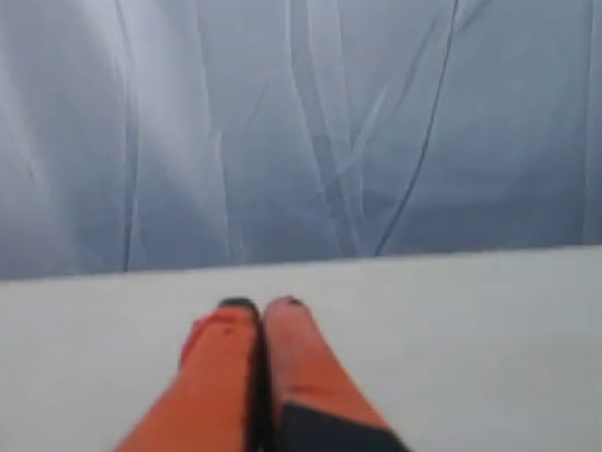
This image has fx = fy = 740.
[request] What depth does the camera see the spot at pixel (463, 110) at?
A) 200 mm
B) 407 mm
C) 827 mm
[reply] C) 827 mm
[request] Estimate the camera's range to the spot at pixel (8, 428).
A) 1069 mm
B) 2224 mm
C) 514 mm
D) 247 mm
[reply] C) 514 mm
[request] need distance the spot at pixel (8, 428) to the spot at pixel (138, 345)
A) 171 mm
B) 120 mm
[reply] B) 120 mm
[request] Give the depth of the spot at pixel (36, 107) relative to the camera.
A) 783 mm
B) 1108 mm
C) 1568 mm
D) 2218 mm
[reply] A) 783 mm
